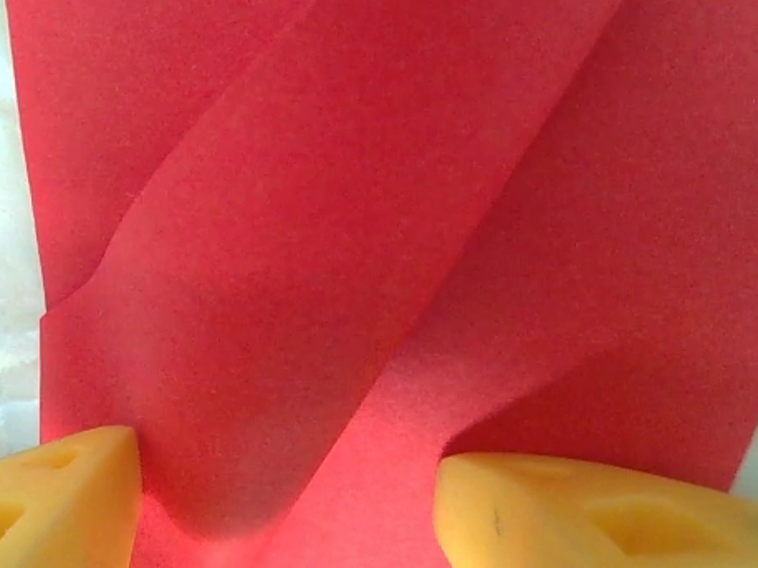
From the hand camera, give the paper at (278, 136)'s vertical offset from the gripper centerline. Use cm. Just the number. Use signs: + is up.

+4.9

